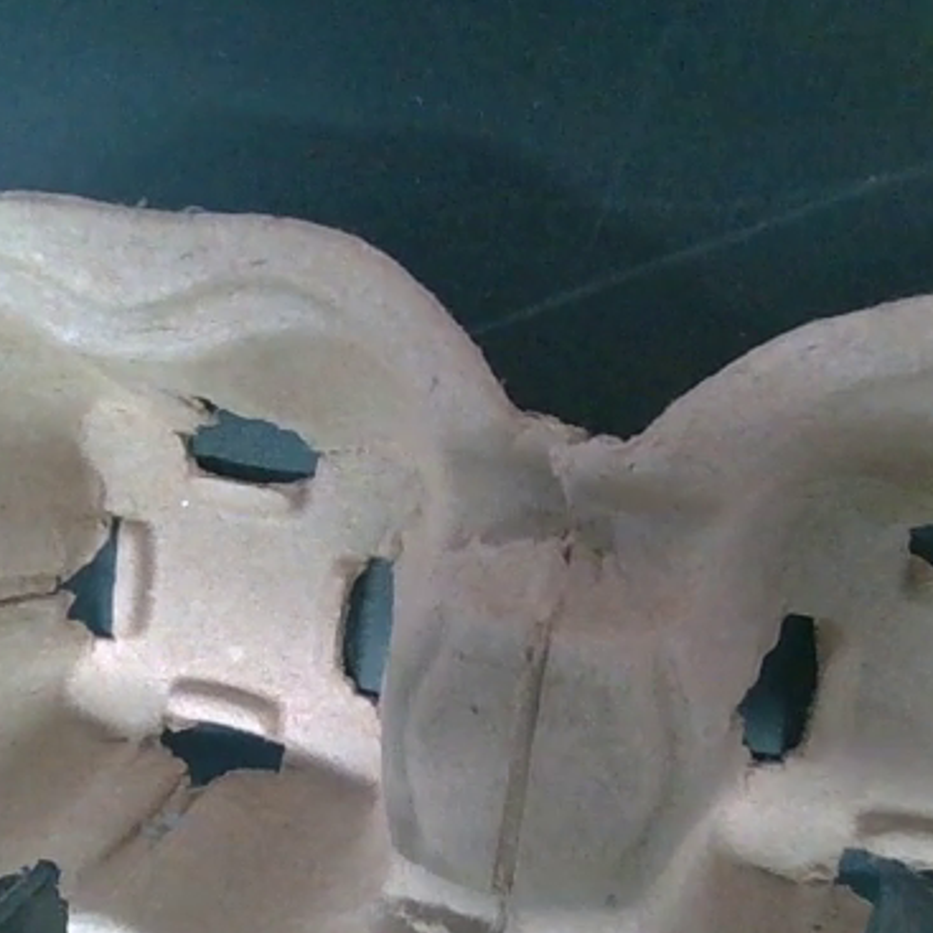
How far to the left or right of where the gripper is pointing is the pulp carrier located at [504, 733], in centimetres? Count right as positive.
=> 0.3
Which direction, up or down in its own view, must the hand go to point right at the pulp carrier located at [504, 733]?
=> up
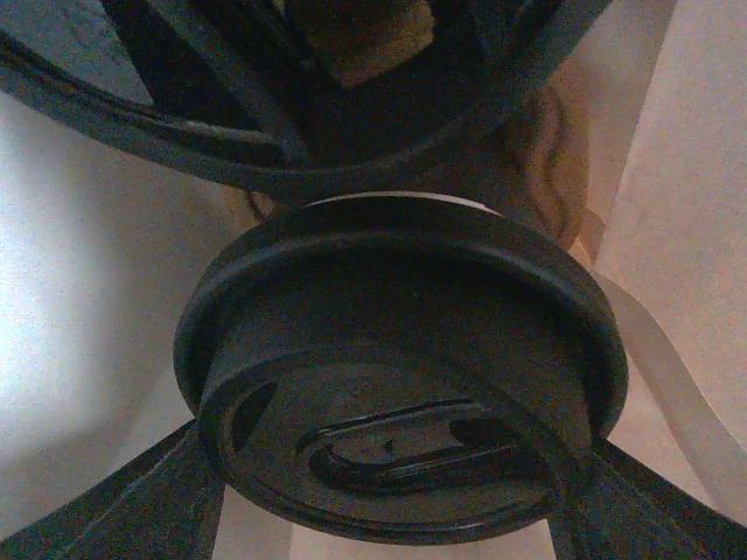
How far to the left or right of where the gripper is pointing is the takeout coffee located at [396, 384], in centimetres? Count right as positive.
=> 0.2
Which direction, up or down in its own view, must the hand go to point right at the takeout coffee located at [396, 384]?
=> up
